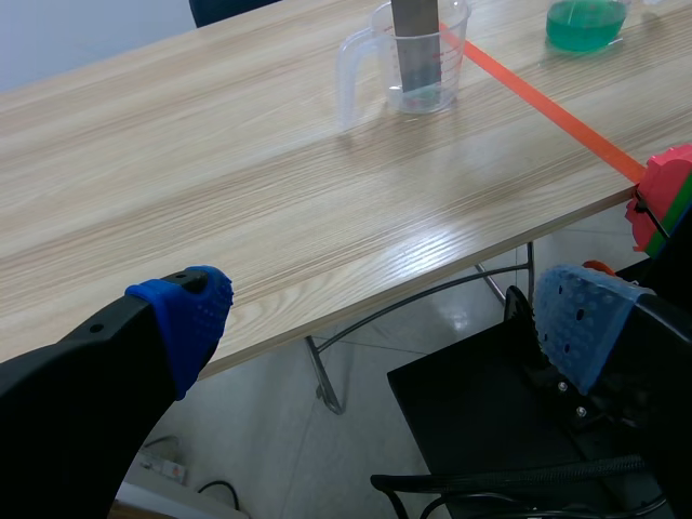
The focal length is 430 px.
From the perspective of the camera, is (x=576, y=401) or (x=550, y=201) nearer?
(x=550, y=201)

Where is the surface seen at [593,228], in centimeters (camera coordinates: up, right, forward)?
(11.4, 70.2, 121.5)

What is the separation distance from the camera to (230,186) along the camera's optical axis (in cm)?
41.4

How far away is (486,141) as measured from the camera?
39.7 cm

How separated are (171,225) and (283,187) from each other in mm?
110

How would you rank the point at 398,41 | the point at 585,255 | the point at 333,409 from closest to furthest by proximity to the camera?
the point at 398,41 < the point at 333,409 < the point at 585,255

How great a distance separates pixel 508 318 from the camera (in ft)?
1.845

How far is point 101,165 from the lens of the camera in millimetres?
473

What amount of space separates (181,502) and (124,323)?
0.679 m

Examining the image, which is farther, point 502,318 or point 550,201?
point 502,318

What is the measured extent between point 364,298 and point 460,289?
897 mm

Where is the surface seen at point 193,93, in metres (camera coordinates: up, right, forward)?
(0.224, -0.200, 0.541)

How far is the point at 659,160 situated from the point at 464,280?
0.813 m

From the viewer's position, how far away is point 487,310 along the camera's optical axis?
110.8 centimetres

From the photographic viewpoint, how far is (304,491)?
92.1 cm

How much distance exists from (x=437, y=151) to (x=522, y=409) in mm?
291

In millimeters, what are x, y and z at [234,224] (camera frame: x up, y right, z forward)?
(39, -103, 381)

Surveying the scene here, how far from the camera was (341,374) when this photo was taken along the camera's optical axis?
1.068m

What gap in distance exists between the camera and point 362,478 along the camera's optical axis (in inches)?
36.12

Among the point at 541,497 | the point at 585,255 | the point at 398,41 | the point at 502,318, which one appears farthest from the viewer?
the point at 585,255

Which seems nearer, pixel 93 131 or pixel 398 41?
pixel 398 41

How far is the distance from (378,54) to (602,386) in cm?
37.4

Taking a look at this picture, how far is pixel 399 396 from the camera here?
1.661ft
